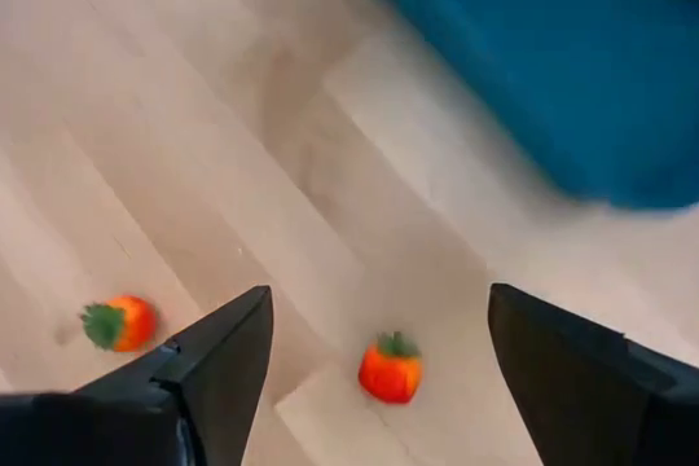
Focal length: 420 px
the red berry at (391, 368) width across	3 cm.
